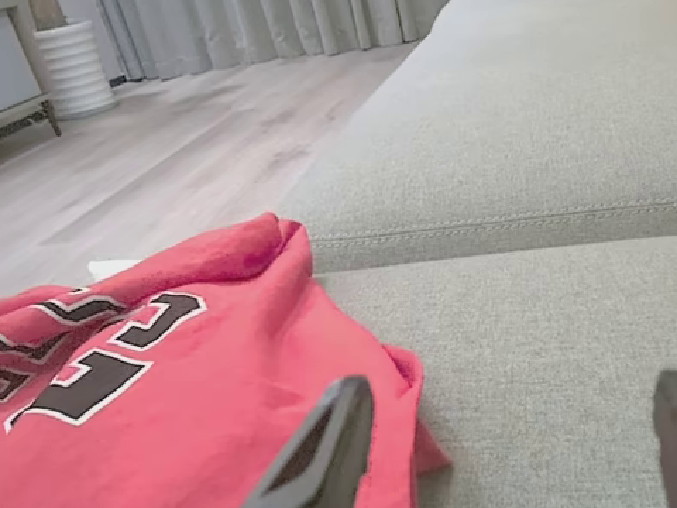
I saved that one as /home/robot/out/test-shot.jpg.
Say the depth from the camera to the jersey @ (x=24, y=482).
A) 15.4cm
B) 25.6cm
B

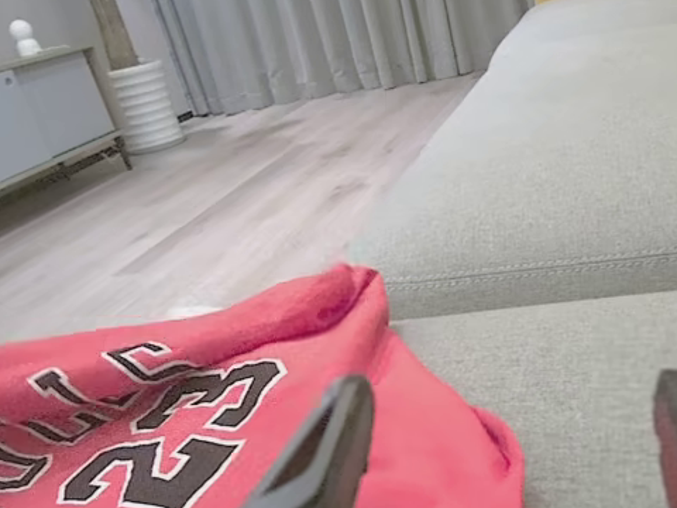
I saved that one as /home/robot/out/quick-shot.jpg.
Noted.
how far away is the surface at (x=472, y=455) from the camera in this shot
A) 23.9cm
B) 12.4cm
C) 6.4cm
A

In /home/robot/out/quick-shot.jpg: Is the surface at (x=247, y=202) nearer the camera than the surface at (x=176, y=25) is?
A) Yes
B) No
A

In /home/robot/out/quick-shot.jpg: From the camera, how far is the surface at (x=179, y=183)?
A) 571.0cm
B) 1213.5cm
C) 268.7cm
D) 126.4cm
C

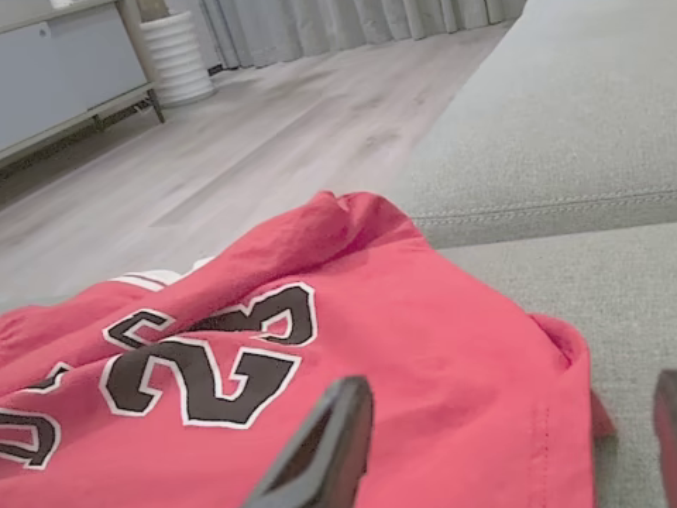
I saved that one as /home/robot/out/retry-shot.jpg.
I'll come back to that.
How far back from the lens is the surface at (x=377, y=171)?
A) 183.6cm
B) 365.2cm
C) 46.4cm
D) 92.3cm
A

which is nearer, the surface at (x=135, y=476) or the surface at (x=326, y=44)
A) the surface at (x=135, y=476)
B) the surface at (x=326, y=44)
A

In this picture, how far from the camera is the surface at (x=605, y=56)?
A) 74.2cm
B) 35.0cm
A

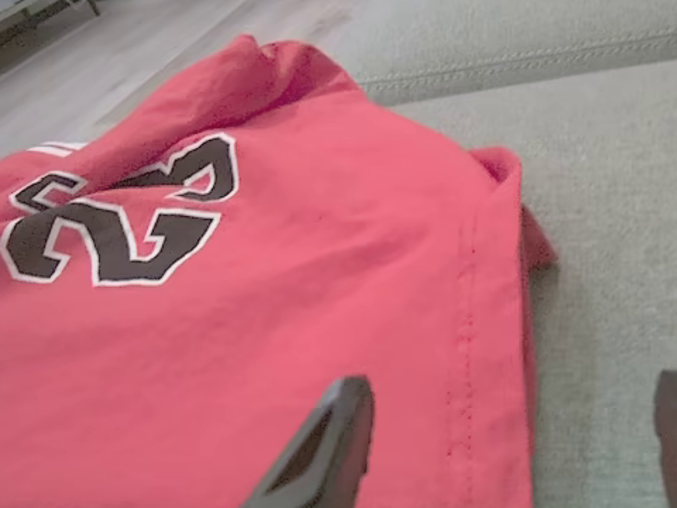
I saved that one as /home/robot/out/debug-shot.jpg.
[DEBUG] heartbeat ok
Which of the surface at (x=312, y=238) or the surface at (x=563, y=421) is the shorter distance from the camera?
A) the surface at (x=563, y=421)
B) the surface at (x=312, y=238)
A

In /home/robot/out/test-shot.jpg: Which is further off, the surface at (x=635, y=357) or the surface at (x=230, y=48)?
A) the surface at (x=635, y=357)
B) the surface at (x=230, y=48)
B

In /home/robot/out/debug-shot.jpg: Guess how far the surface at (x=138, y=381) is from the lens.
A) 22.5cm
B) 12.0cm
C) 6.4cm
A

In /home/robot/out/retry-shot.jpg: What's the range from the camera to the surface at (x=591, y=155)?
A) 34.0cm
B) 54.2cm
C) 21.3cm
B

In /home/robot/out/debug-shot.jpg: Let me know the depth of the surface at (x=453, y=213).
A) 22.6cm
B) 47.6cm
A

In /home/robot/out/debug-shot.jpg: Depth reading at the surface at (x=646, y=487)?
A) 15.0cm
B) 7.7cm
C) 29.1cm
A

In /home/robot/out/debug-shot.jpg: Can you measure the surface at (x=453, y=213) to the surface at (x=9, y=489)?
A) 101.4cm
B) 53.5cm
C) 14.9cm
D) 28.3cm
C

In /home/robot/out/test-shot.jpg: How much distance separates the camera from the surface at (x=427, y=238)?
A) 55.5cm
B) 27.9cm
A

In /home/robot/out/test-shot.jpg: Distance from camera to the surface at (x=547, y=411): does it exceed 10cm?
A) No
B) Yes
B

